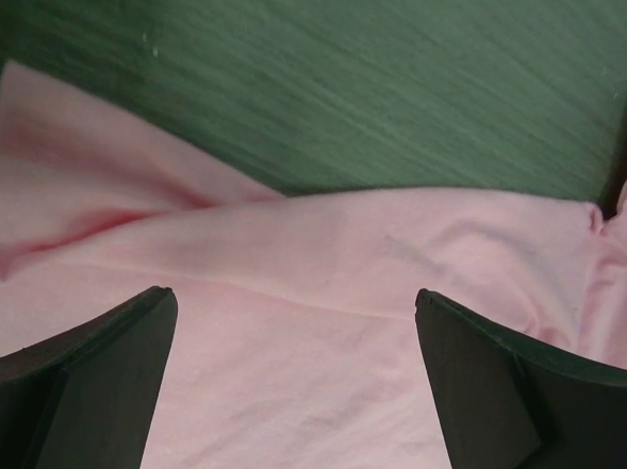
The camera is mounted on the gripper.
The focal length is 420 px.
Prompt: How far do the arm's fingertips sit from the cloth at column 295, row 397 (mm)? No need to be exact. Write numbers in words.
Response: One hundred twenty millimetres

